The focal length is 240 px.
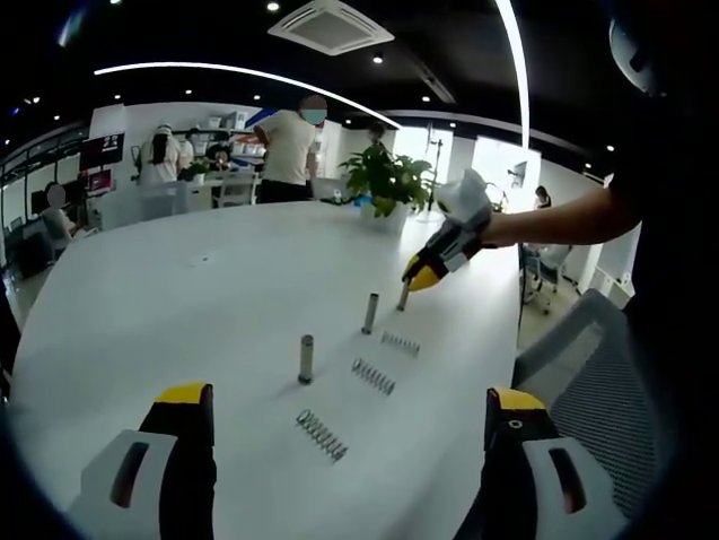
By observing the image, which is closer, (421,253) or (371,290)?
(421,253)

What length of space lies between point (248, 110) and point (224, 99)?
66.0 centimetres

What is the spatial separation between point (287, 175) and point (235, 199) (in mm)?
1604

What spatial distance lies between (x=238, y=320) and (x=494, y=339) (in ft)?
1.30

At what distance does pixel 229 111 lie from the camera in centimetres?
372.6

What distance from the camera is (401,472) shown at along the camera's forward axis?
0.14m

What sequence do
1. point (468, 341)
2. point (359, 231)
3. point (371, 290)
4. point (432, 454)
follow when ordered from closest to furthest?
point (432, 454), point (468, 341), point (371, 290), point (359, 231)

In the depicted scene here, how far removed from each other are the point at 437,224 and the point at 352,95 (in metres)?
4.86

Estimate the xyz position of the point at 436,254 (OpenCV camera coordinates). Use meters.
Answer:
(0.123, -0.025, 0.370)

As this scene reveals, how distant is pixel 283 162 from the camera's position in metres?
1.37

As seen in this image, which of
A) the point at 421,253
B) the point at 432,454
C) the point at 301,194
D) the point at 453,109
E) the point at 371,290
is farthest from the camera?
the point at 453,109

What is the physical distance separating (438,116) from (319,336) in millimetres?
5739

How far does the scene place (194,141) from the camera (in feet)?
11.34

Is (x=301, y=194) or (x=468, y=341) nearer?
(x=468, y=341)

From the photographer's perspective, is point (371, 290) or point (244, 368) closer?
point (244, 368)

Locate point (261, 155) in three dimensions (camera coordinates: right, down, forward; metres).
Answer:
(-2.073, -2.470, 4.379)

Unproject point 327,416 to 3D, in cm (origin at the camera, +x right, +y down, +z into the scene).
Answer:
(-2.9, 13.5, 19.0)

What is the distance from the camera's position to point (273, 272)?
0.44 meters

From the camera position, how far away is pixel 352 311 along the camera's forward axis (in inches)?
14.39

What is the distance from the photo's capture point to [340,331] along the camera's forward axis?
0.31 m

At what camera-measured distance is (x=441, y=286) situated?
50.9 cm

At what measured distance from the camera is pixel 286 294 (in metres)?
0.38

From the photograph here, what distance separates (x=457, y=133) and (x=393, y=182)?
5.04 meters
